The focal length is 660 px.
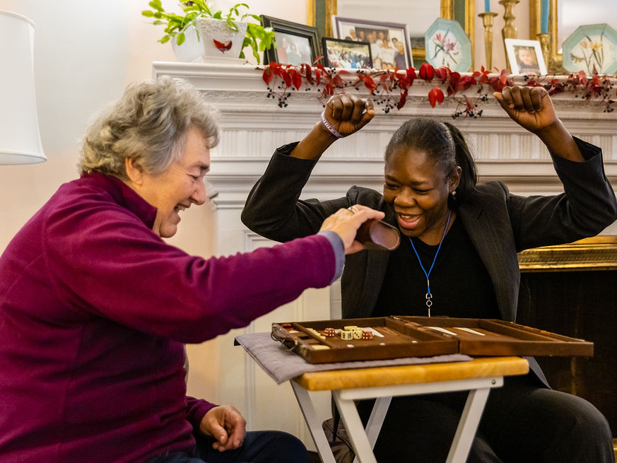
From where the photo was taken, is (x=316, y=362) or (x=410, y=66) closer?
(x=316, y=362)

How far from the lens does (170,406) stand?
116 centimetres

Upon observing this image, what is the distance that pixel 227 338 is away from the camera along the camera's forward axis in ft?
6.99

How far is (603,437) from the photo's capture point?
1323mm

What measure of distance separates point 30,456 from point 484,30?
2212 millimetres

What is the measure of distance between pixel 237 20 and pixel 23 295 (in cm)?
158

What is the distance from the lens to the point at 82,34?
243 centimetres

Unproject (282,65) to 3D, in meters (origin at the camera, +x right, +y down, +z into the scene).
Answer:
(-0.08, -0.53, 2.10)

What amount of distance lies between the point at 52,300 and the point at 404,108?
58.7 inches

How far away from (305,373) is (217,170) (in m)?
1.22

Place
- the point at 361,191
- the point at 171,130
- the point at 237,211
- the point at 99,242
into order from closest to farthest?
the point at 99,242
the point at 171,130
the point at 361,191
the point at 237,211

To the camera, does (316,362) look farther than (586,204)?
No

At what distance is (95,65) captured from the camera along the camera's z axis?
244cm

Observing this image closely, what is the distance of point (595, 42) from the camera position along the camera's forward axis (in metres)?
2.48

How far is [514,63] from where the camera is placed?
2.40 metres

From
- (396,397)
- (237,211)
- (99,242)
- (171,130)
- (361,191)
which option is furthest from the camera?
(237,211)

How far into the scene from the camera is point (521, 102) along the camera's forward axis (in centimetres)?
157

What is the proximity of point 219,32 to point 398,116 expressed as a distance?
2.10 feet

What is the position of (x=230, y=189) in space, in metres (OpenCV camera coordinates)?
(-0.25, -0.13, 2.14)

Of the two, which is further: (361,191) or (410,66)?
(410,66)

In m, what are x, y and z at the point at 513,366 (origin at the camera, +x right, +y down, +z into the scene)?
(0.32, 0.21, 1.04)

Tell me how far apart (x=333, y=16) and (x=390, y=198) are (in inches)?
40.5

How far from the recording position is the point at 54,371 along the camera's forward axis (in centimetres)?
101
